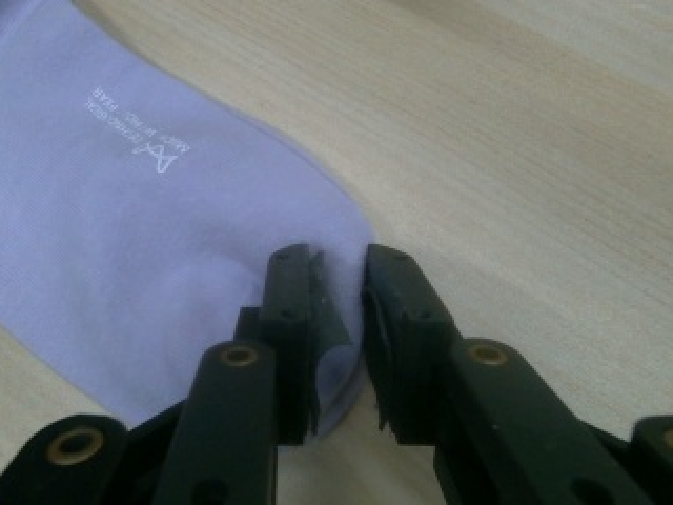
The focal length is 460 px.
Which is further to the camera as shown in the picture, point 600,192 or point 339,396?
point 600,192

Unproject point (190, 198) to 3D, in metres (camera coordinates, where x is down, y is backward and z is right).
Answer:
(-0.012, -0.102, -0.034)

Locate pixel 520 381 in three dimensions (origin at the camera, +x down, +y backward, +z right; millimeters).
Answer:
(18, -64, 25)

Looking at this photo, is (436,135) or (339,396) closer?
(339,396)

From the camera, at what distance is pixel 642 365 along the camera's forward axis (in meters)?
0.111

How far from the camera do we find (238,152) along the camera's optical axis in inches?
4.17

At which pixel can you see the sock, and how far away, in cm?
[62, 211], 10.9 cm

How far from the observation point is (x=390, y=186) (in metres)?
0.123

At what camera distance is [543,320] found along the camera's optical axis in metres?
0.114

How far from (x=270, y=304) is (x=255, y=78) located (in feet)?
0.273

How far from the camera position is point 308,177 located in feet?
0.334

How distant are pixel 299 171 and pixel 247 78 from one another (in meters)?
0.047

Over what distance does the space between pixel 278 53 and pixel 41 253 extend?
86 millimetres

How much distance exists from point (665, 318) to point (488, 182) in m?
0.051

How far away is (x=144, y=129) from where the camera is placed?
0.111 m

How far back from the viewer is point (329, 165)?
0.410 feet

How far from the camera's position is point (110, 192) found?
10.7cm
